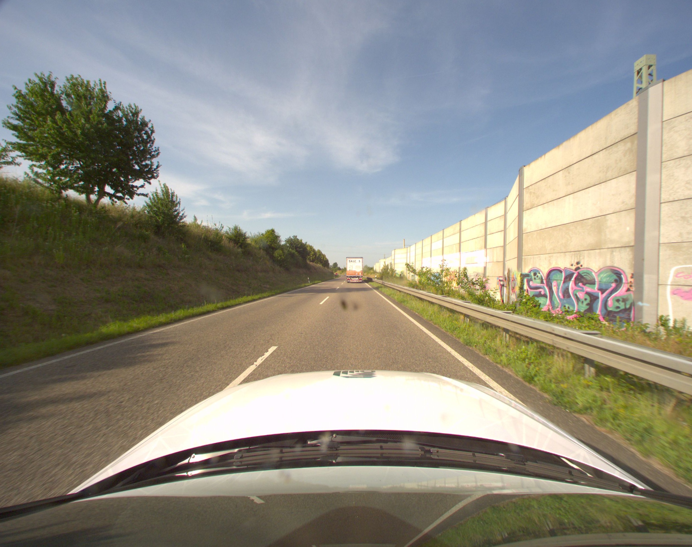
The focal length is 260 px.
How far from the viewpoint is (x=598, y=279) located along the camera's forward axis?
26.2 feet

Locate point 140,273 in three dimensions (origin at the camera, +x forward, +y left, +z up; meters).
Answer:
(13.05, 10.61, -0.06)

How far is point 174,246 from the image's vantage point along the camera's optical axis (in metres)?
19.5

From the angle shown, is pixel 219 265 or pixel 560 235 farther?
pixel 219 265

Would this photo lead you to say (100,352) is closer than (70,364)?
No

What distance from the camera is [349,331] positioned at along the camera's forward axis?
6781 millimetres

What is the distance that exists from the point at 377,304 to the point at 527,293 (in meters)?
6.60

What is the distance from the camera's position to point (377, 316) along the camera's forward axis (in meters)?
9.18

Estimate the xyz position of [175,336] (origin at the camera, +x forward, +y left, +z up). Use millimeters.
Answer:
(6432, 4359, -1574)

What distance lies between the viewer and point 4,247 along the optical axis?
29.0 feet

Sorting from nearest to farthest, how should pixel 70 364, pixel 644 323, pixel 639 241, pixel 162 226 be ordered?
pixel 70 364 → pixel 644 323 → pixel 639 241 → pixel 162 226

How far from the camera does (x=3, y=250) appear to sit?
874 centimetres

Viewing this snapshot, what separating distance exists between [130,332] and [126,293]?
5.68 m

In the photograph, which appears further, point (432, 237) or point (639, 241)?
point (432, 237)

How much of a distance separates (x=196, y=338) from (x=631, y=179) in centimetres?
1212

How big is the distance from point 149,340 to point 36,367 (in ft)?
6.01

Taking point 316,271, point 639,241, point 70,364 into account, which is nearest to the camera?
point 70,364

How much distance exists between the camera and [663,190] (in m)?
6.42

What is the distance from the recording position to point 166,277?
47.3 feet

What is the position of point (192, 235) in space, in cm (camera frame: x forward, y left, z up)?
(2382, 1458, 328)

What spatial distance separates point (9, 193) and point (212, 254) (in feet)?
43.9

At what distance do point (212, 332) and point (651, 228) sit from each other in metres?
11.5

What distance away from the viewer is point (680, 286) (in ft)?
20.1
